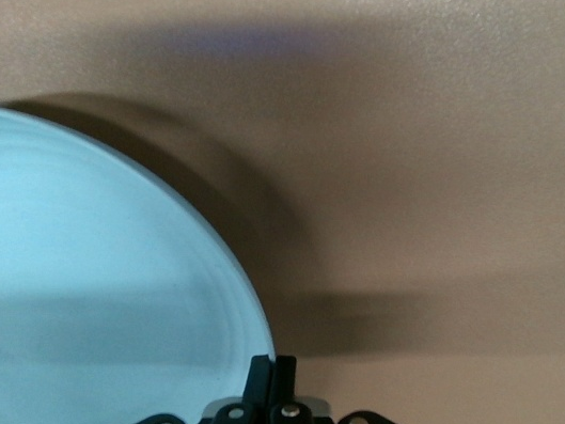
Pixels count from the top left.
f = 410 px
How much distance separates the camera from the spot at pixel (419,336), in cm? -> 17 centimeters
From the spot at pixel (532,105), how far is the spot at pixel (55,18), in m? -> 0.16 meters
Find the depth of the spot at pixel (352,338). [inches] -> 7 inches
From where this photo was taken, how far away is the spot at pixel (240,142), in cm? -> 15 centimeters
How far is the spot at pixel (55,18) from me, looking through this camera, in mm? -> 140 millimeters
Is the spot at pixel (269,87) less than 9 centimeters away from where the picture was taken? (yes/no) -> no
